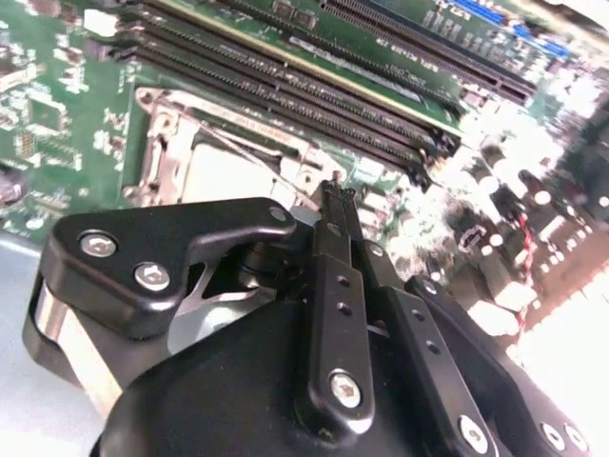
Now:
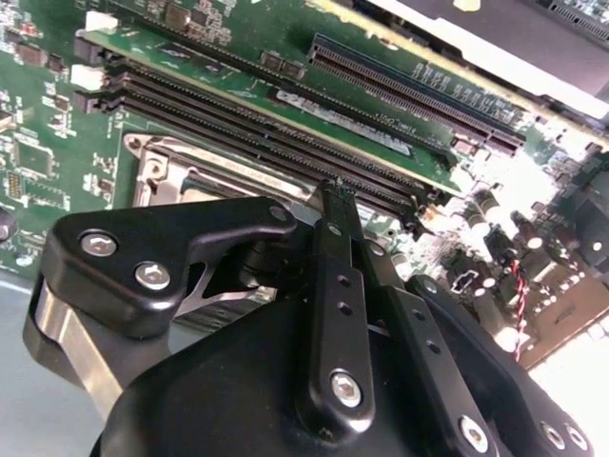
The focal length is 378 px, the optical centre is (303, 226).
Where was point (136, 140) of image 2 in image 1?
[148, 94]
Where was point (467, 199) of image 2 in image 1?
[475, 154]
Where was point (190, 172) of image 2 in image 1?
[201, 128]
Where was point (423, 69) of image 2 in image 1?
[434, 16]
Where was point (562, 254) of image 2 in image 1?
[569, 211]
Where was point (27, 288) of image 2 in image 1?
[36, 251]
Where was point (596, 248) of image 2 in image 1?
[603, 203]
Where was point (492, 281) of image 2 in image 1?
[499, 239]
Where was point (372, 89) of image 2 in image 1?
[383, 37]
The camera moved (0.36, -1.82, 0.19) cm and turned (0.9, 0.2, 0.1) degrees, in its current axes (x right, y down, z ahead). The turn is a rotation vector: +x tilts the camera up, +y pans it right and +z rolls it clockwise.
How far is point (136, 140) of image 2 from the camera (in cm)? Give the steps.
In image 1: (148, 94)
Lens distortion: small
With the camera's turn undone = (148, 94) rotated by (-0.9, -0.2, -0.1) degrees = (147, 101)
Parallax in y = 101 - 140 = -39 px
Pixels from centre = 101 - 226 = -125 px
Depth = (focal length × move down - pixels from centre × move ahead) / parallax = (378 × (-1.82) - (-125) × 0.19) / (-39) = (-687.96 - (-23.75)) / (-39) = -664.21 / (-39) = 17.0 cm
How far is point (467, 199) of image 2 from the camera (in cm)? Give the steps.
In image 1: (475, 154)
Lens distortion: small
With the camera's turn undone = (475, 154) rotated by (-0.9, -0.2, -0.1) degrees = (473, 160)
Parallax in y = 160 - 199 = -39 px
Pixels from centre = 160 - 226 = -66 px
Depth = (focal length × move down - pixels from centre × move ahead) / parallax = (378 × (-1.82) - (-66) × 0.19) / (-39) = (-687.96 - (-12.54)) / (-39) = -675.42 / (-39) = 17.3 cm
